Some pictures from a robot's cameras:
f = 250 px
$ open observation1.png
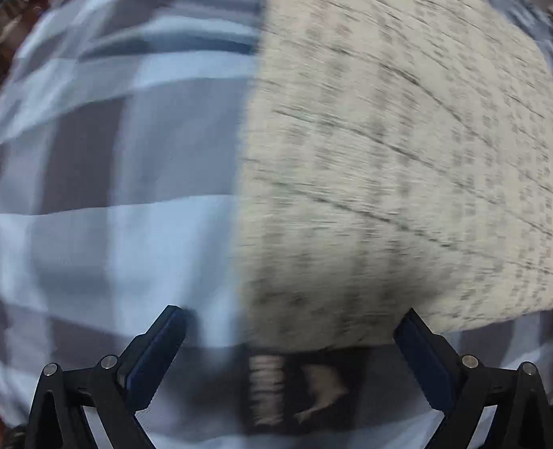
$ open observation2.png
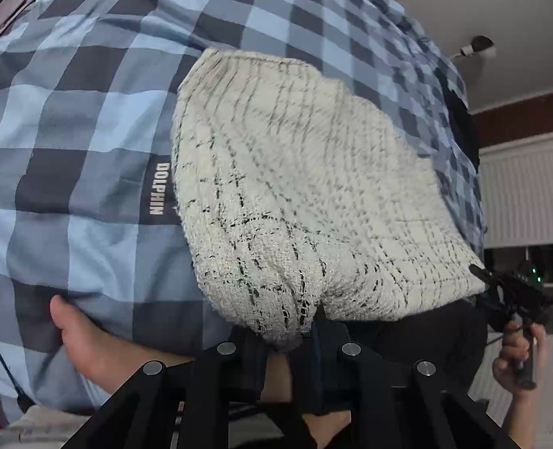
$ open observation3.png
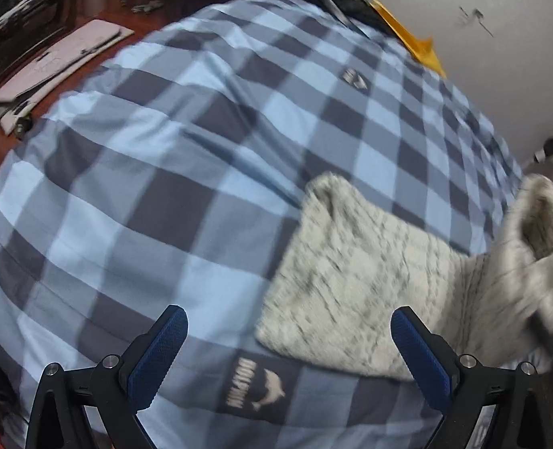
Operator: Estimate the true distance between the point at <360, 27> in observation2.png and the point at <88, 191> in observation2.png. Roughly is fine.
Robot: Approximately 71 centimetres.
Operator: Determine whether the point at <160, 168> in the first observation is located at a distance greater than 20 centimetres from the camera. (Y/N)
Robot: N.
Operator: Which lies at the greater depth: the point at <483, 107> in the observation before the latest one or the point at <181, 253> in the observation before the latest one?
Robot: The point at <483, 107> in the observation before the latest one.
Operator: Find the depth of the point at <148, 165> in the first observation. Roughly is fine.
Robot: Approximately 12 centimetres.
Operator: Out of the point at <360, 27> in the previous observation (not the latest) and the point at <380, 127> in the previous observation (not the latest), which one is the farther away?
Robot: The point at <360, 27> in the previous observation (not the latest).
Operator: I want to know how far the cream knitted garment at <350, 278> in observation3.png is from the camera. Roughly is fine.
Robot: Approximately 27 centimetres.
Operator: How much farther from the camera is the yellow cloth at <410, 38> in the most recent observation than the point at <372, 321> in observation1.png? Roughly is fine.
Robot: 47 centimetres.
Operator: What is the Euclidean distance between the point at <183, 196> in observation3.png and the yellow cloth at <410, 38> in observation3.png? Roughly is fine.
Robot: Approximately 89 centimetres.
